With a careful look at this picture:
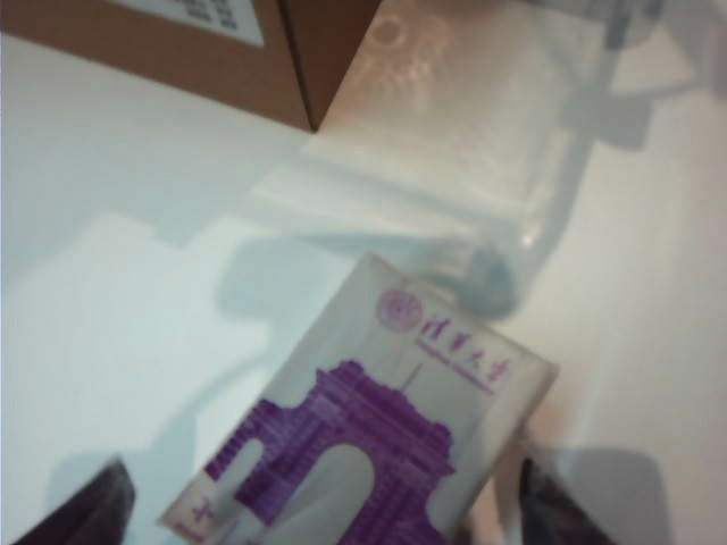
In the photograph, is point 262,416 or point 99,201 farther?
point 99,201

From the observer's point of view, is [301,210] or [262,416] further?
[301,210]

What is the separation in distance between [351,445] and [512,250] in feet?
0.26

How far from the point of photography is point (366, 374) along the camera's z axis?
10.7 cm

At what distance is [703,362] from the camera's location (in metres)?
0.14

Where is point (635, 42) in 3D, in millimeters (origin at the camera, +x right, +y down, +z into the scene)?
(88, -78, 175)

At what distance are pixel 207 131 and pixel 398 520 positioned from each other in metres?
0.13

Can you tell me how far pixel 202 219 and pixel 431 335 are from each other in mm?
85

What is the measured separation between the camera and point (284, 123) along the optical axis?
0.17m

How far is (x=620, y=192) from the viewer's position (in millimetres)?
156

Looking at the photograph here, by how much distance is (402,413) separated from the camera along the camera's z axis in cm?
10.4

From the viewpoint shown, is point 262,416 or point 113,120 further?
point 113,120

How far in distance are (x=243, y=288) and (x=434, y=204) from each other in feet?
0.20

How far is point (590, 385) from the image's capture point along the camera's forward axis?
5.43 inches

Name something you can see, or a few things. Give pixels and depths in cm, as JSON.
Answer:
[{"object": "pack", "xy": [364, 444], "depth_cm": 10.2}]

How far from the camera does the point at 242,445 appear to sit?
0.10 metres

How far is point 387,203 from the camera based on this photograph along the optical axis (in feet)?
0.52

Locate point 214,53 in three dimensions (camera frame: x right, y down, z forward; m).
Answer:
(-0.044, -0.061, 0.143)
